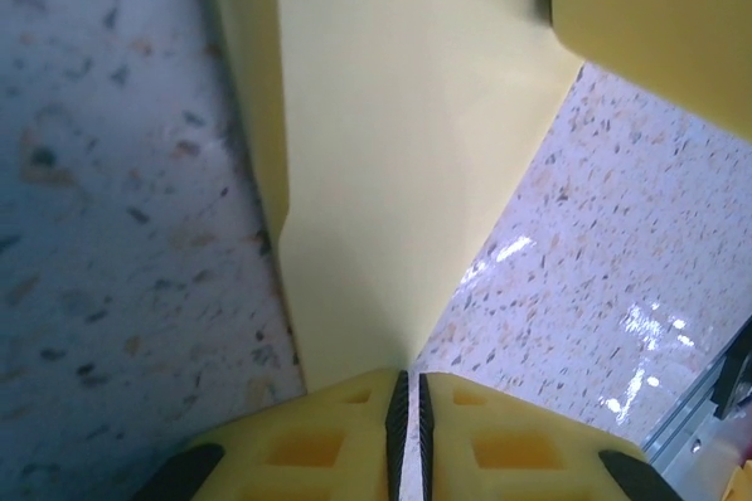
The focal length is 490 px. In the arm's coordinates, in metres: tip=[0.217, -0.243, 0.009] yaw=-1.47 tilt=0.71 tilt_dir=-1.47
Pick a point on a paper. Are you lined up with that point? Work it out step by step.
Paper: pixel (403, 140)
Spot straight below the gripper: (401, 387)
Offset right in the image ≈ -0.001 m
Offset up in the image ≈ 0.050 m
Image right, in the arm's axes = (cos(yaw), sin(yaw)) = (cos(-1.47), sin(-1.47)) = (0.101, -0.995)
Image up, in the arm's axes = (-sin(yaw), cos(yaw)) = (0.995, 0.101)
Move = offset right * image right + offset up * image up = -0.001 * (0.101, -0.995) + 0.050 * (0.995, 0.101) = (0.050, 0.006) m
Goal = tip + move = (0.217, -0.243) + (0.050, 0.006) = (0.267, -0.237) m
Length of the move = sqrt(0.050^2 + 0.006^2) = 0.050 m
Lined up (within 0.02 m)? 0.050 >= 0.02, so no
